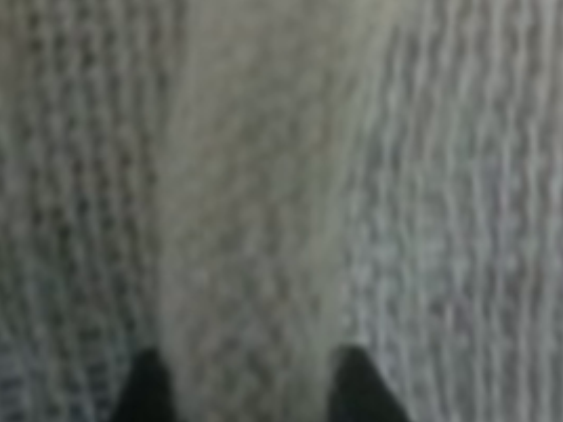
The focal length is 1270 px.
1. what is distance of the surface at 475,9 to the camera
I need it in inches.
Its depth is about 4.0 in.
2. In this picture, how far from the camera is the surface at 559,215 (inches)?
Depth: 4.3 in.
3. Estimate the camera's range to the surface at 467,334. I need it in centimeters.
It's about 11.5 cm away.
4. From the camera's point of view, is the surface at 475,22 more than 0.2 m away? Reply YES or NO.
NO
